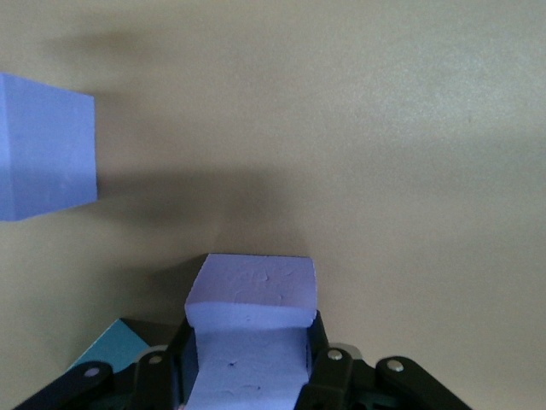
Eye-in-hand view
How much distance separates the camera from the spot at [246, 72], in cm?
Around 17.6cm.
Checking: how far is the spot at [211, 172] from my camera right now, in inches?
It's roughly 7.3in from the lens.
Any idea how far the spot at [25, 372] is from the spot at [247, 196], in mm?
It comes to 192mm.
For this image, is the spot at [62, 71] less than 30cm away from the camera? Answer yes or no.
Yes.
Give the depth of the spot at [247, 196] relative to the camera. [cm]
Roughly 18.7cm from the viewpoint.
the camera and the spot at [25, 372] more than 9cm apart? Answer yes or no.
Yes.
